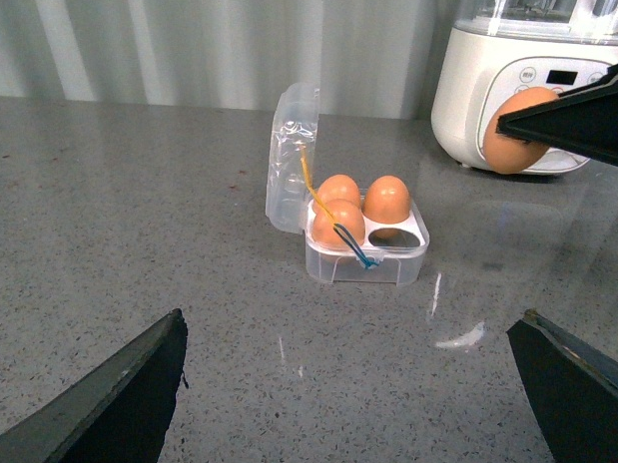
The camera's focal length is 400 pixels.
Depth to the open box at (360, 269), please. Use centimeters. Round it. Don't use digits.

Thirty-two centimetres.

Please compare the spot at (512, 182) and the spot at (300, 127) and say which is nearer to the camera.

The spot at (300, 127).

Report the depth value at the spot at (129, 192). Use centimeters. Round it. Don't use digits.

Forty-five centimetres.

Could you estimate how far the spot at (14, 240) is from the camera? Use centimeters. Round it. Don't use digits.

Thirty-six centimetres.

